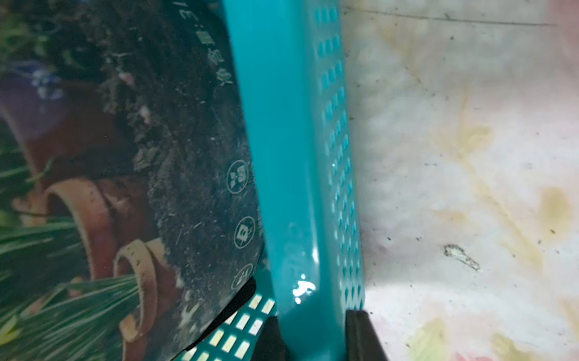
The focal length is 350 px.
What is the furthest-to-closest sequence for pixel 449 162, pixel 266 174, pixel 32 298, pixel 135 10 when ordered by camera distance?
pixel 449 162 → pixel 135 10 → pixel 32 298 → pixel 266 174

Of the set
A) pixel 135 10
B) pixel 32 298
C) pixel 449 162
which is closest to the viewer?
pixel 32 298

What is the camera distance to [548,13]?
114 mm

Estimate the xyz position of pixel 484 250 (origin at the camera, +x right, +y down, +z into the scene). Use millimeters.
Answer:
(94, 30, 165)

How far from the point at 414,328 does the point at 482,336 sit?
0.119 feet

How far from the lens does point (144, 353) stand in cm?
14.1

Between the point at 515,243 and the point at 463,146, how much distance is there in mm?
48

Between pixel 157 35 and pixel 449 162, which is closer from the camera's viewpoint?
pixel 157 35

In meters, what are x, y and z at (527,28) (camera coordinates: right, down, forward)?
(0.090, -0.054, 0.119)

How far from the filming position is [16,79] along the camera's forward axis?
0.10 m

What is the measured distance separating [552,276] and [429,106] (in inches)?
3.49

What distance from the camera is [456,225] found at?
16.7cm

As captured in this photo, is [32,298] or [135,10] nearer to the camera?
[32,298]

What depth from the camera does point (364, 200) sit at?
0.624ft

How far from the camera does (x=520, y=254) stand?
156 mm

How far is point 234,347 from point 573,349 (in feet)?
0.59

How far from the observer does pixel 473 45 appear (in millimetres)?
131

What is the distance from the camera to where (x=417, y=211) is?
0.18 meters

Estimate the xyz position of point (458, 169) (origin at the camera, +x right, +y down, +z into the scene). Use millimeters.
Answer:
(78, -5, 155)

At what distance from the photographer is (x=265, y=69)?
0.06 meters

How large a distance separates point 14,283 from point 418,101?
0.15m

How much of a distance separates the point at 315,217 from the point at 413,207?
0.12m
